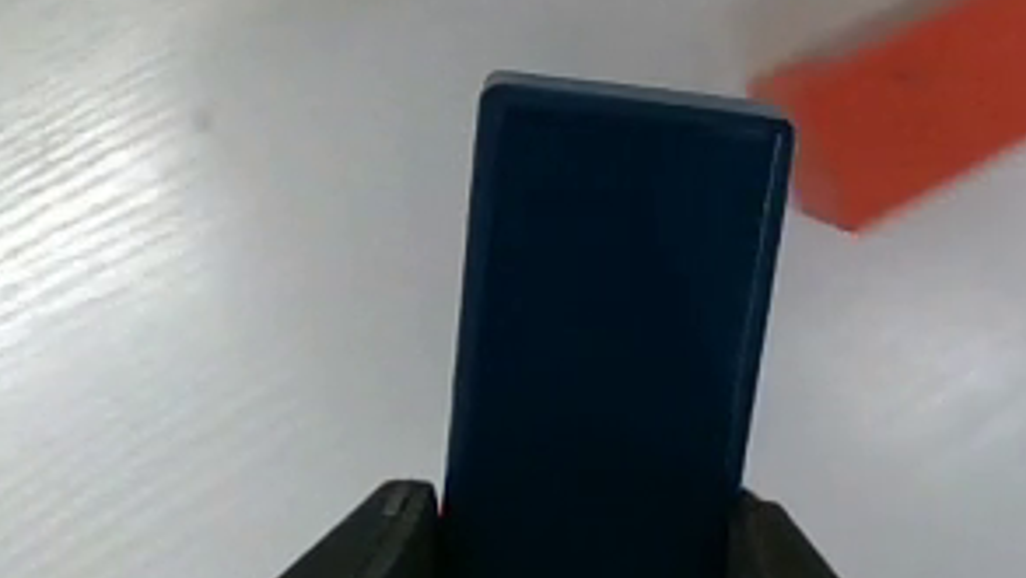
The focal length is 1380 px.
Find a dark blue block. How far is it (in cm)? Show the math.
Location: (621, 201)
Opposite edges: (455, 362), (755, 391)
Apparent span = sqrt((755 - 455)^2 + (391 - 362)^2) = 301 px
Real span: about 3.0 cm
Distance from the camera = focal length * real span / apparent span = 1380 * 3.0 / 301 = 13.8 cm
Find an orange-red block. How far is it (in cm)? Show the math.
Location: (996, 57)
Opposite edges: (901, 15), (977, 165)
Apparent span = sqrt((977 - 901)^2 + (165 - 15)^2) = 168 px
Real span: about 3.1 cm
Distance from the camera = focal length * real span / apparent span = 1380 * 3.1 / 168 = 25.5 cm
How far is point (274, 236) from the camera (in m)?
0.260
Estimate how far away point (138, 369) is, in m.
0.260
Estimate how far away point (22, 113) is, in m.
0.245
